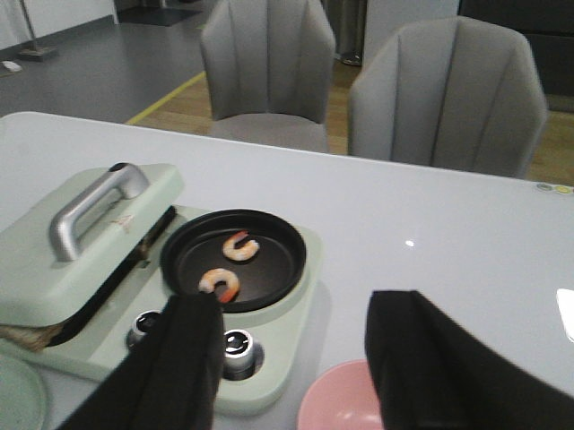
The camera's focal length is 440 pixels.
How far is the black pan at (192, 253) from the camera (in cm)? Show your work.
True span ≈ 16.0 cm
Opposite edges: (160, 261), (305, 261)
Apparent span = 305 − 160 = 145 px
Distance from the camera = focal length × true span ÷ apparent span = 440 × 16.0 ÷ 145 = 48.6 cm
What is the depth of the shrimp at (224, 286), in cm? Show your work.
True span ≈ 4.4 cm
Opposite edges: (203, 274), (237, 293)
Apparent span = √((237 − 203)² + (293 − 274)²) = 39 px
Distance from the camera = focal length × true span ÷ apparent span = 440 × 4.4 ÷ 39 = 49.6 cm
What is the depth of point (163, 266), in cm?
48.2
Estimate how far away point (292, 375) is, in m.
0.457
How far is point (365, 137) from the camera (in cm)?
122.8
